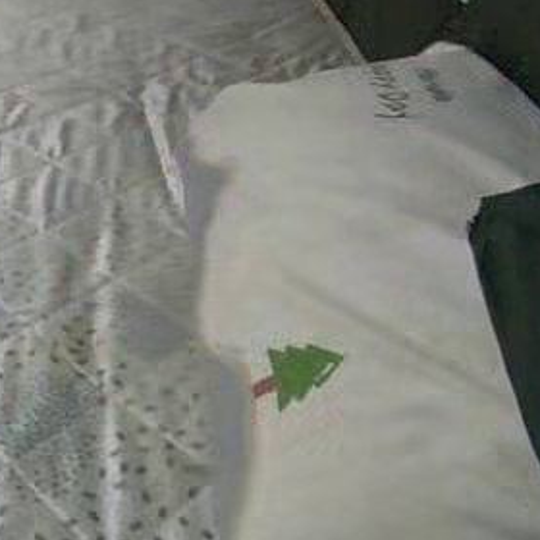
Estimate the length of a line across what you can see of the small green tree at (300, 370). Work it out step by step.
True size ≈ 4.5 cm
Endpoints: (268, 382), (341, 356)
Size in the image = √((341 − 268)² + (382 − 356)²) = 77 px
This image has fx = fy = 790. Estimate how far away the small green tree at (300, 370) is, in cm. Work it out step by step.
Depth = focal length × true size / size in the image = 790 × 4.5 / 77 = 46.2 cm
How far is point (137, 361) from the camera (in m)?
0.611
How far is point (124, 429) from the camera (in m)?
0.553
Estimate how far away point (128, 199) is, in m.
0.808
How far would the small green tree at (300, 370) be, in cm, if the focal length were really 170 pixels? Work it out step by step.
Depth = focal length × true size / size in the image = 170 × 4.5 / 77 = 9.9 cm
